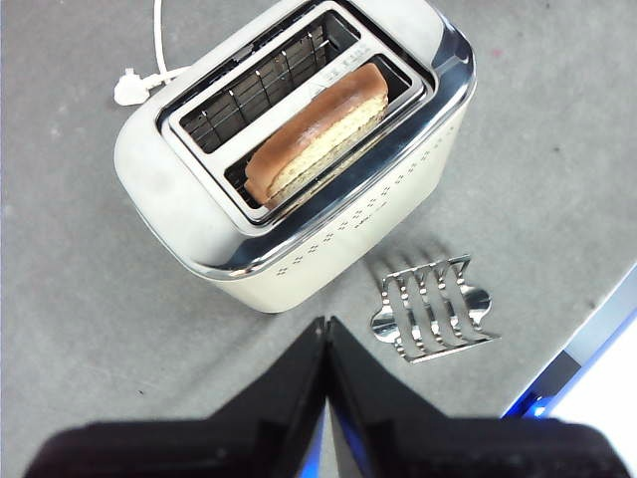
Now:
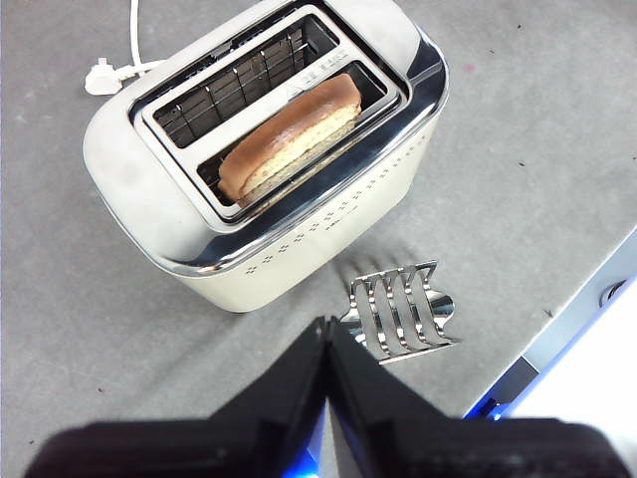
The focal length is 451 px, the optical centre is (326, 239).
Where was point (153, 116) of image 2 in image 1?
[180, 123]
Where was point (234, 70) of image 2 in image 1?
[256, 72]
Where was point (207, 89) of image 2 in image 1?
[231, 93]
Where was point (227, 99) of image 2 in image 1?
[251, 101]
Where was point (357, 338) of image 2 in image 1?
[392, 335]
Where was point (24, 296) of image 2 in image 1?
[66, 303]
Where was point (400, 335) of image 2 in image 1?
[435, 331]
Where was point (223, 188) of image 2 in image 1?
[251, 189]
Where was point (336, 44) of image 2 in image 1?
[358, 38]
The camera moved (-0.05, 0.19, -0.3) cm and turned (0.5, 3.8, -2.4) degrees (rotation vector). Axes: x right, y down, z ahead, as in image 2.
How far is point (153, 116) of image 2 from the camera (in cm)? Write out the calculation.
In image 1: (180, 123)
Lens distortion: small
Corrected for the turn = (180, 123) rotated by (-0.5, -3.8, 2.4) degrees = (152, 118)
Disparity in y = 118 - 116 = 2 px, too small to triangulate
Estimated depth ≈ 30.8 cm
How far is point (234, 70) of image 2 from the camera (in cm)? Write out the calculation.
In image 1: (256, 72)
Lens distortion: small
Corrected for the turn = (256, 72) rotated by (-0.5, -3.8, 2.4) degrees = (232, 71)
Disparity in x = 232 - 234 = -2 px, too small to triangulate
Estimated depth ≈ 33.2 cm
